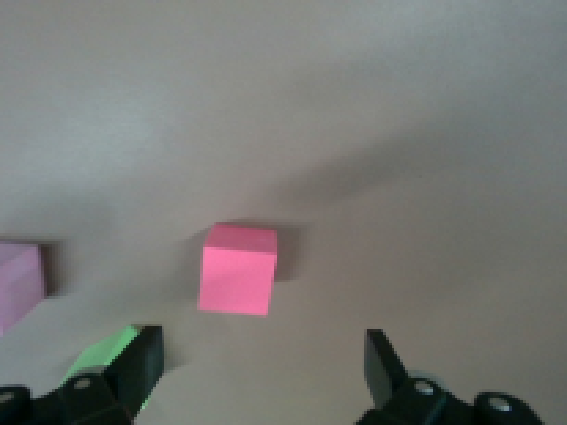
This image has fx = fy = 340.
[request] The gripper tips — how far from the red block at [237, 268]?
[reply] Measured at the fingertips, my distance to the red block at [237, 268] is 12.8 cm.
